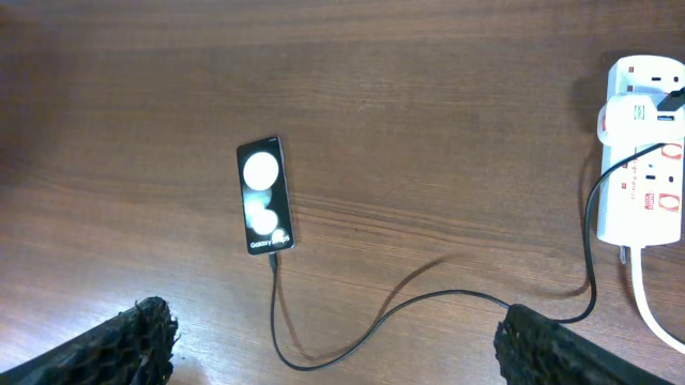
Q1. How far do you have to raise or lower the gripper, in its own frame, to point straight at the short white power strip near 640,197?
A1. 0.081 m down

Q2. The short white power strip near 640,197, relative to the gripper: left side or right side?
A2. right

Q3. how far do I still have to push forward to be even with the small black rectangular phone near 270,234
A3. 0.341 m

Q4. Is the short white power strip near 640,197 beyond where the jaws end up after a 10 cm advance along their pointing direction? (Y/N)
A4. Y

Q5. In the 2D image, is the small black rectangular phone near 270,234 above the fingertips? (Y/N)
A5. Y

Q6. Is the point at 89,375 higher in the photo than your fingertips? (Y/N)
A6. N

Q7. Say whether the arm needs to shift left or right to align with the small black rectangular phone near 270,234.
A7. left

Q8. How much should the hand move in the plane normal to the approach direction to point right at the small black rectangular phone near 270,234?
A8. 0.098 m to the left / 0.183 m down

